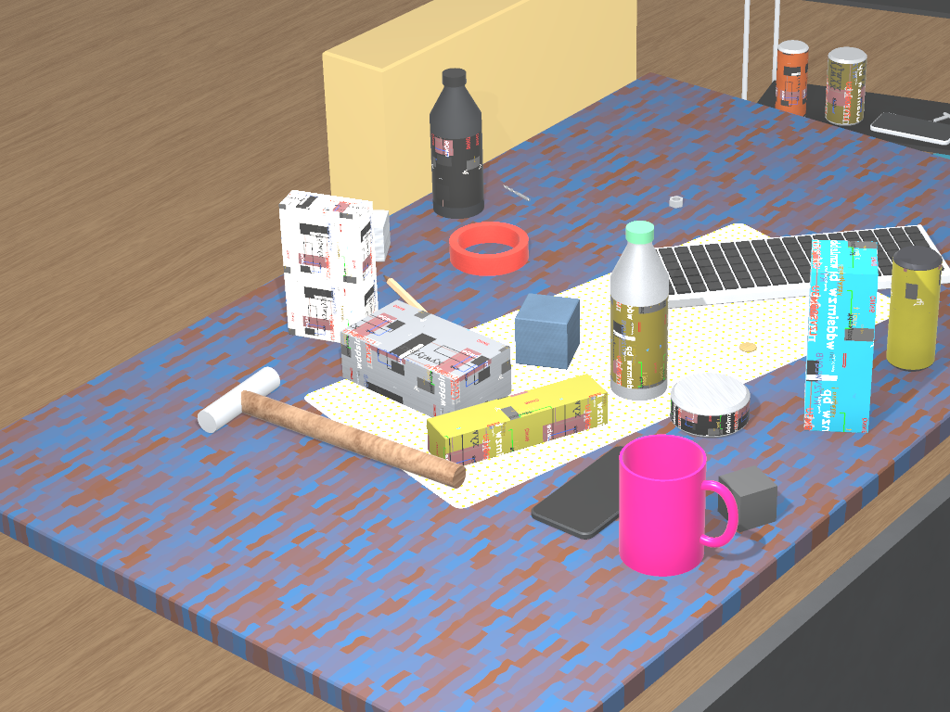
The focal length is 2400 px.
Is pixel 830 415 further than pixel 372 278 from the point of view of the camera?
No

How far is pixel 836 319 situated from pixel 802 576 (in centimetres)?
100.6

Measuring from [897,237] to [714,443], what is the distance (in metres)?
0.498

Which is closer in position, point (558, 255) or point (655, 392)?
point (655, 392)

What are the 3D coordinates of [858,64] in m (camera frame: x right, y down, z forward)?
(0.651, -0.496, 4.069)

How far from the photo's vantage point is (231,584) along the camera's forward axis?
7.680ft

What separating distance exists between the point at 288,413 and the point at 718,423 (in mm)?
460

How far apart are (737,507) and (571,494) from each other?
0.210 meters

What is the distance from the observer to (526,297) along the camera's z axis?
8.870 ft

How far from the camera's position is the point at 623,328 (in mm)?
2577

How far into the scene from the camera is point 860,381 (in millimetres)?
2516

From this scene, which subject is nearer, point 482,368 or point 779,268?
point 482,368

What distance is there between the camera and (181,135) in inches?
187.73

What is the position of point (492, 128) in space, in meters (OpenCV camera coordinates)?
(0.028, -0.372, 3.918)

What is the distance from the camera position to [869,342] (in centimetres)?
249.1

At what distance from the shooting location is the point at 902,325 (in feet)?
8.617

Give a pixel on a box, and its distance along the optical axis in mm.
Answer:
(518,421), 2518 mm

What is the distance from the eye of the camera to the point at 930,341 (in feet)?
8.651
